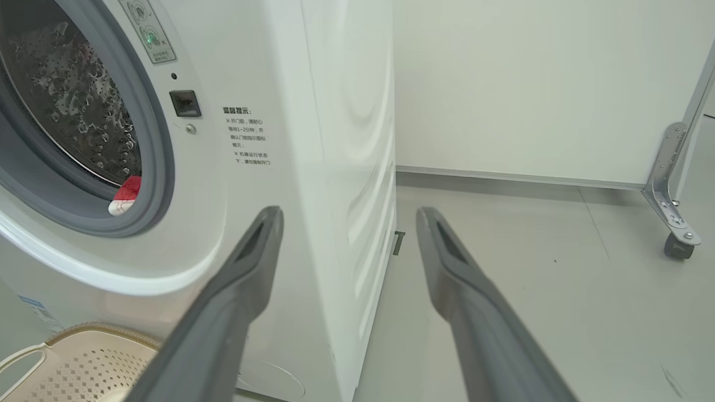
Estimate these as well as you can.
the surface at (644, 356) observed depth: 55.1 centimetres
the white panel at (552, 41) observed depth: 70.9 centimetres
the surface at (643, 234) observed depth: 79.3 centimetres
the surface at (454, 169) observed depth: 91.8 centimetres
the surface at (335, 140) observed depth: 33.6 centimetres
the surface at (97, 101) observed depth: 42.2 centimetres
